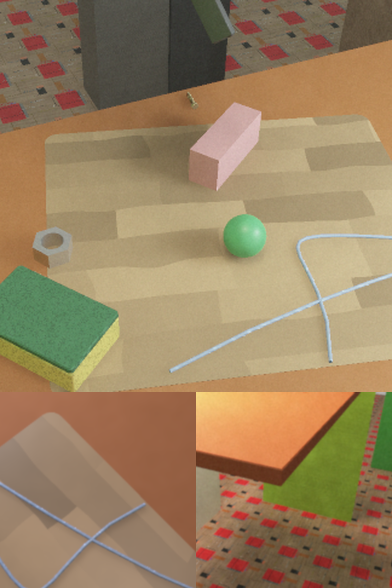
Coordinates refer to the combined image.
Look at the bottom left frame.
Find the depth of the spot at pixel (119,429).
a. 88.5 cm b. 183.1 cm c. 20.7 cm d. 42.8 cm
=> d.
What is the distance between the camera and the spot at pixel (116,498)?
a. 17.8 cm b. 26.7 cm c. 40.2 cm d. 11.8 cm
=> c.
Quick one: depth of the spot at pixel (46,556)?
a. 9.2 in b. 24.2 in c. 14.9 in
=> c.
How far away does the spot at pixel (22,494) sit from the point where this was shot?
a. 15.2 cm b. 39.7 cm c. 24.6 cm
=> b.
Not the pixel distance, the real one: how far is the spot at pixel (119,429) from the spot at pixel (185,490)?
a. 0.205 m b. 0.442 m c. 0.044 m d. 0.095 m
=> d.
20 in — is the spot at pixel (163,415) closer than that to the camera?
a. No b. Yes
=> b.
